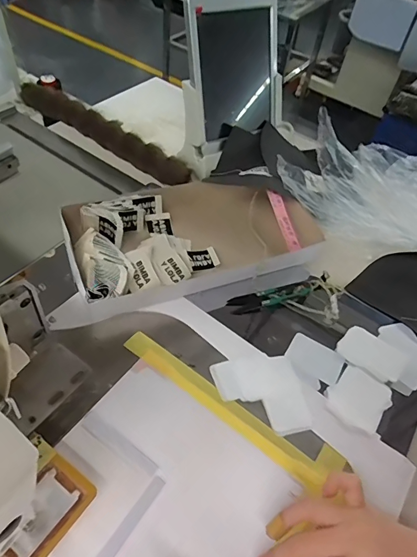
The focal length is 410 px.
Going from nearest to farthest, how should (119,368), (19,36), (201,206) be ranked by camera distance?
1. (119,368)
2. (201,206)
3. (19,36)

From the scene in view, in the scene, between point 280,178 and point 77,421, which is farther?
point 280,178

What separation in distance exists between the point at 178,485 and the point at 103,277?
0.223 metres

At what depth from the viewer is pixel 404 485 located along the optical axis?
387 millimetres

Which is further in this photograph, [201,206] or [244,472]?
[201,206]

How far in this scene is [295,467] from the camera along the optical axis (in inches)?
15.01

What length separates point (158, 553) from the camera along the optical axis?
1.072 feet

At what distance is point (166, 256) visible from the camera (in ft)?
1.623

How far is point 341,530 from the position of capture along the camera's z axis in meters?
0.307

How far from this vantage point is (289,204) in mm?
566

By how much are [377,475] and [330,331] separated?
15.7 cm

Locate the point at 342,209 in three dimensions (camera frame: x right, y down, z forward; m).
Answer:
(0.179, -0.092, 0.546)

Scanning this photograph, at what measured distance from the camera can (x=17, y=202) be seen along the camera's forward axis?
55.1cm

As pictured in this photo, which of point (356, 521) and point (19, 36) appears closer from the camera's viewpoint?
point (356, 521)

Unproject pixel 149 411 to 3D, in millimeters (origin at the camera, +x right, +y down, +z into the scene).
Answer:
(-58, 129, 396)

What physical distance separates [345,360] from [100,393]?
26.7 centimetres

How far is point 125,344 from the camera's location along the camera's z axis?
0.434 meters

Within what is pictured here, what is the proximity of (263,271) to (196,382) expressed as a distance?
163 millimetres

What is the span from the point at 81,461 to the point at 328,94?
8.263ft

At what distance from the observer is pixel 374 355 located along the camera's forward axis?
1.522 feet

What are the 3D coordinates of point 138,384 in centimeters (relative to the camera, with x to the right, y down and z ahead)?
(-7.1, 10.7, 41.2)

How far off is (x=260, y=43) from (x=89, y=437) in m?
0.554

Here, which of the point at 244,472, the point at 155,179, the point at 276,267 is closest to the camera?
the point at 244,472
